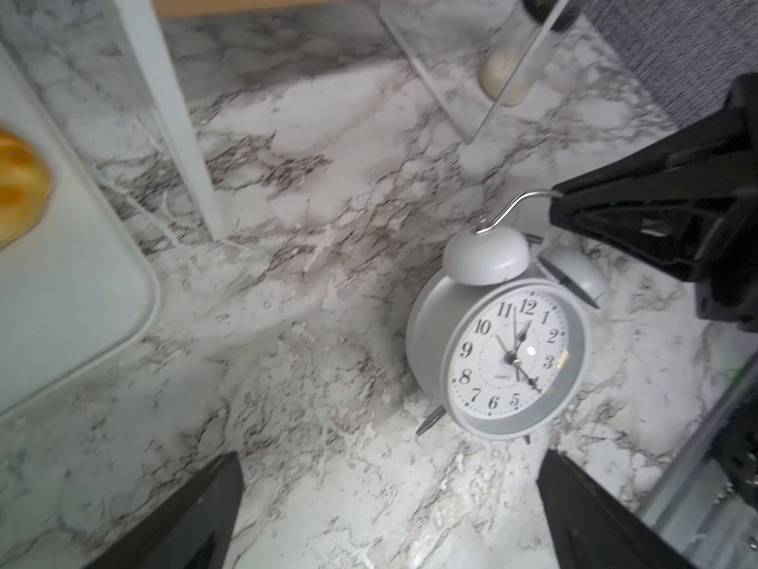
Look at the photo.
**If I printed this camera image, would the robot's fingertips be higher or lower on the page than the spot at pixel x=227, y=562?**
Higher.

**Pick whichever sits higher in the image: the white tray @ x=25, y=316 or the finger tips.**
The white tray @ x=25, y=316.

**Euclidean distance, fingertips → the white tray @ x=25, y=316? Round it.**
Roughly 0.24m.

